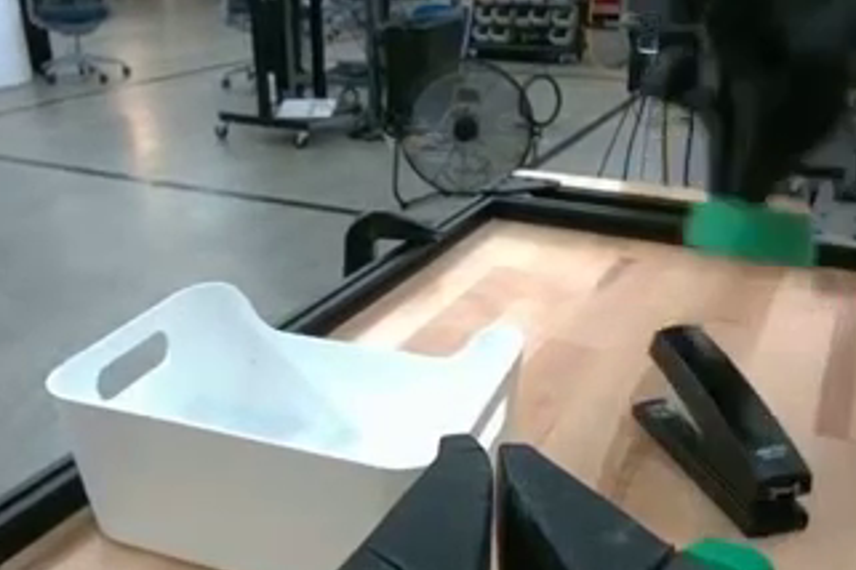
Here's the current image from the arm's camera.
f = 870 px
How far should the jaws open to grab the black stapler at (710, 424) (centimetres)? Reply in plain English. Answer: The span of the black stapler at (710, 424) from edge to edge is 5.2 cm.
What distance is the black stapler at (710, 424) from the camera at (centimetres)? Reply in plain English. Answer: The black stapler at (710, 424) has a depth from the camera of 43.3 cm.
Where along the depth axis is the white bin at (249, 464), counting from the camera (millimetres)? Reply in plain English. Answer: Looking through the camera, the white bin at (249, 464) is about 343 mm away.
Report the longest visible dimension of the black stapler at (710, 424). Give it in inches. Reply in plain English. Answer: The longest side of the black stapler at (710, 424) is approximately 4.9 in.
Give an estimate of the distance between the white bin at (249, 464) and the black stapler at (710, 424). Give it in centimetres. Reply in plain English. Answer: The black stapler at (710, 424) lies at a distance from the white bin at (249, 464) of about 23.2 cm.
